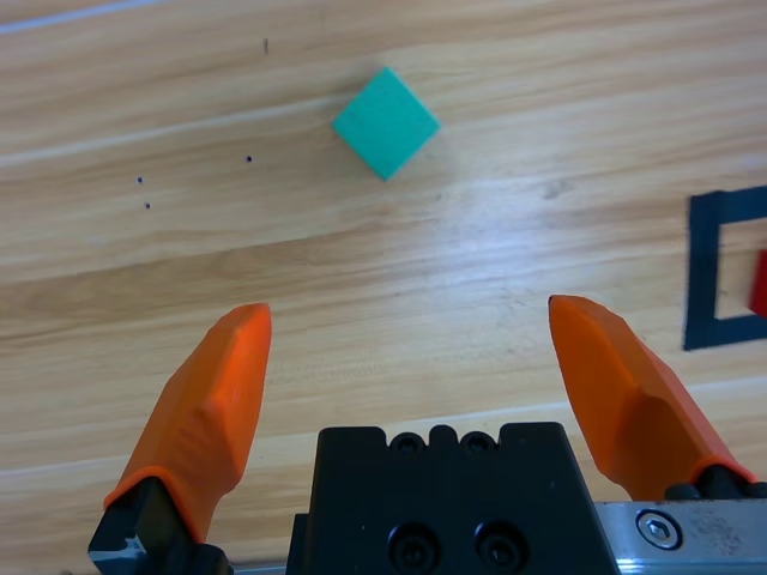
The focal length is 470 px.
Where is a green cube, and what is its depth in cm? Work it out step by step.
Position in the image: (387, 125)
Edge pixels: (357, 153), (415, 96)
Size in pixels = √((415 − 357)² + (153 − 96)²) = 81 px
Physical size ≈ 4.0 cm
Depth = focal length × physical size ÷ size in pixels = 470 × 4.0 ÷ 81 = 23.2 cm
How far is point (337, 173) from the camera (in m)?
0.282
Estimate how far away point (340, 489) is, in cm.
6.4
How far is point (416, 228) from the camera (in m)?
0.291
